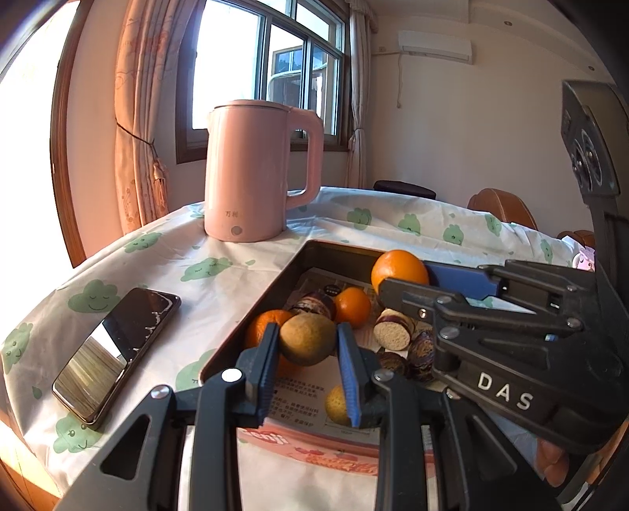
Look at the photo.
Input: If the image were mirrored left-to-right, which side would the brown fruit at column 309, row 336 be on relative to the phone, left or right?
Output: left
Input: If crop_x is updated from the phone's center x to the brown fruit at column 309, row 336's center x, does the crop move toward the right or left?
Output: right
